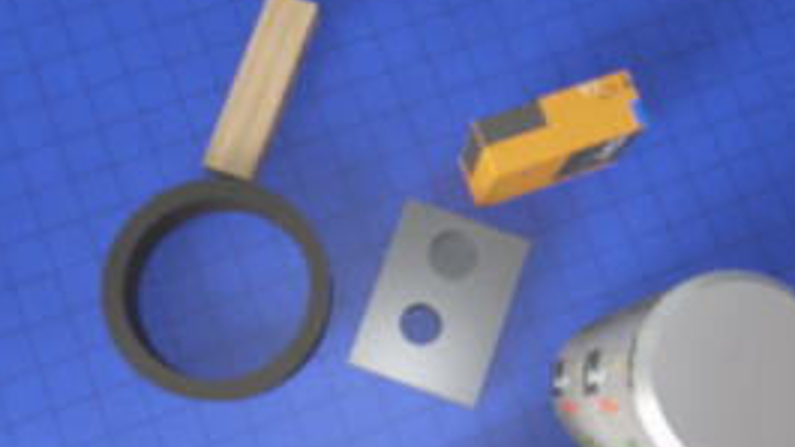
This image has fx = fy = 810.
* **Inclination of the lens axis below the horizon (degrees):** 77 degrees
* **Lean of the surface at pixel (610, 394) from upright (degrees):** 0 degrees
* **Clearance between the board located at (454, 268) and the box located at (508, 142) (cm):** 1.0 cm
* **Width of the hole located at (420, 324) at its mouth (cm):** 1.8 cm
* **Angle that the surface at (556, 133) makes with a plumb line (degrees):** 89 degrees
